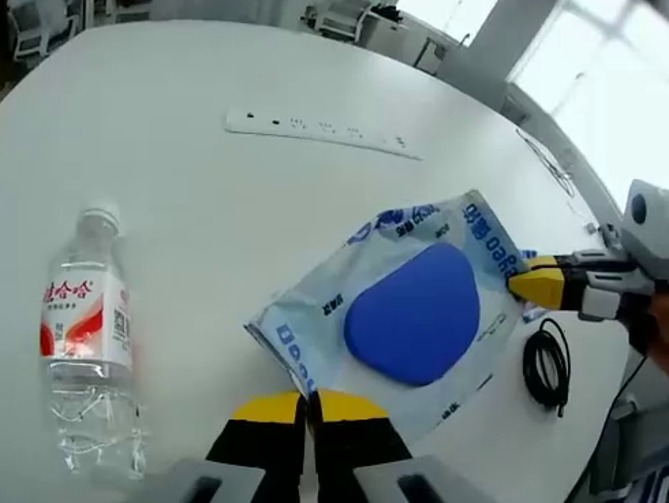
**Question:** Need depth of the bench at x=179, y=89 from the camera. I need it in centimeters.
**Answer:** About 30.9 cm.

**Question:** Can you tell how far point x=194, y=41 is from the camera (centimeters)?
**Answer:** About 43.0 cm.

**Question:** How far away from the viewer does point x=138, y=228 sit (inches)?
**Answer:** About 7.4 in.

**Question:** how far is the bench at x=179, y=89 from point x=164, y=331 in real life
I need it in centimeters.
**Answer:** About 33.2 cm.

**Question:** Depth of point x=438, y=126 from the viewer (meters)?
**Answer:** About 0.549 m.

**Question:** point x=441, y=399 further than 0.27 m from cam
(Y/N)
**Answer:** N.

